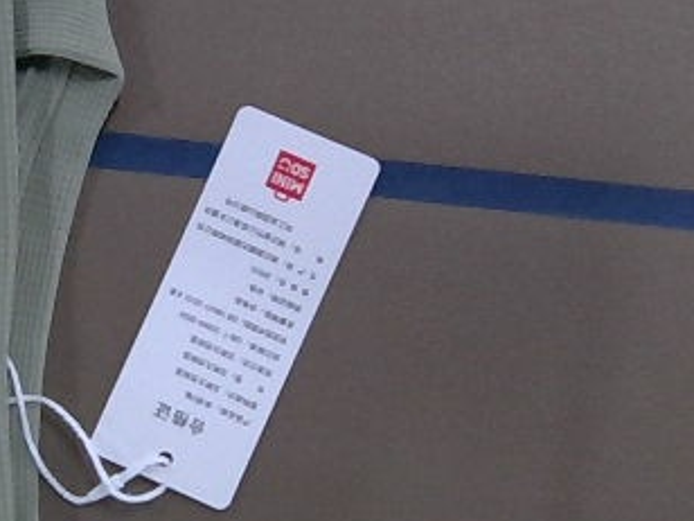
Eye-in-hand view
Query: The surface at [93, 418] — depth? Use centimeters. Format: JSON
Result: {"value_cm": 26.7}
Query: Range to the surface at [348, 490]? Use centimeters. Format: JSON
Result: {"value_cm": 26.9}
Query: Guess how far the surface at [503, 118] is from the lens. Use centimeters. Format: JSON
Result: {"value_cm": 27.9}
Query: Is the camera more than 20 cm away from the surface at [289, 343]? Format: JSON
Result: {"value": true}
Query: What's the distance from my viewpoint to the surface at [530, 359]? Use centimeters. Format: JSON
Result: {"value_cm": 27.5}
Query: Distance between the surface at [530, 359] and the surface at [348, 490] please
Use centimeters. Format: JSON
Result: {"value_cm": 5.8}
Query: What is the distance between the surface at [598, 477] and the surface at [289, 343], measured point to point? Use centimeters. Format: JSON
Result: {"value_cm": 8.5}
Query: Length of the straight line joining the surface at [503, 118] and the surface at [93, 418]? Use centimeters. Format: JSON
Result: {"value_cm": 13.2}
